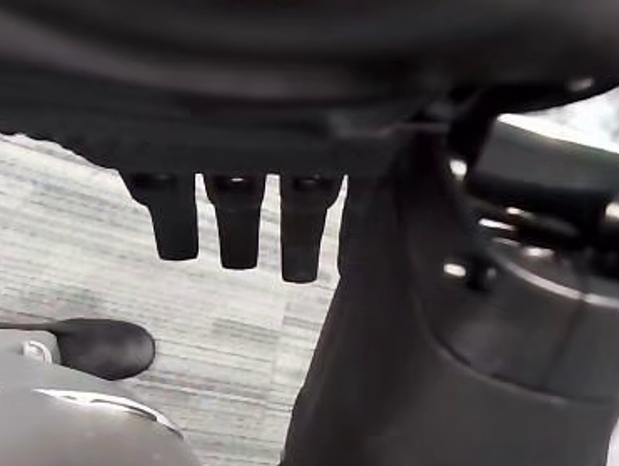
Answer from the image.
**Question:** What's the camera depth reading for point (x=55, y=438), in metres? Digits only.
**Answer:** 0.120

**Question:** What's the camera depth reading for point (x=137, y=453), in metres? Digits only.
**Answer:** 0.124

**Question:** What's the camera depth reading for point (x=538, y=142), in metres? Digits only.
**Answer:** 0.051

**Question:** What's the camera depth reading for point (x=164, y=336), in metres? Digits only.
**Answer:** 0.620

**Question:** What's the camera depth reading for point (x=77, y=276), in metres? Digits only.
**Answer:** 0.592

**Question:** What's the camera depth reading for point (x=312, y=169), in metres? Digits only.
**Answer:** 0.070

**Question:** Tell me the distance from the viewpoint to point (x=282, y=154). I need it in metres. Digits only.
**Answer:** 0.066

